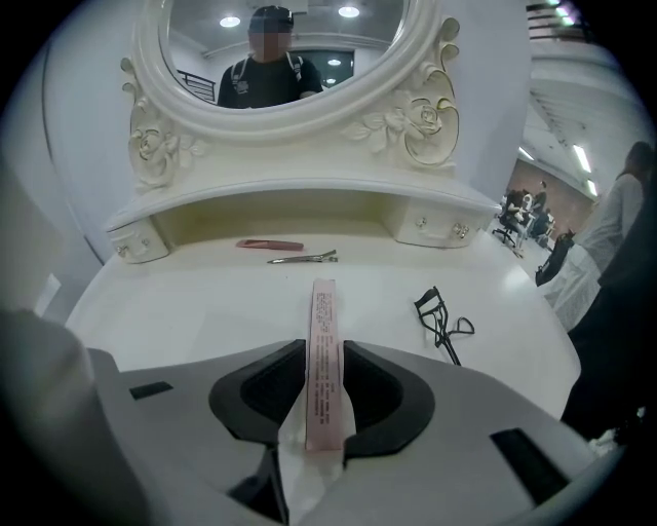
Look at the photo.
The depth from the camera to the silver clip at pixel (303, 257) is 196 mm.
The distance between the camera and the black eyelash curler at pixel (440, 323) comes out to 112 mm.
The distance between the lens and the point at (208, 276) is 170 mm.
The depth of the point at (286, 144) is 212 mm.
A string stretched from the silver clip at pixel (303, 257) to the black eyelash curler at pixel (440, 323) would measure 165 mm.
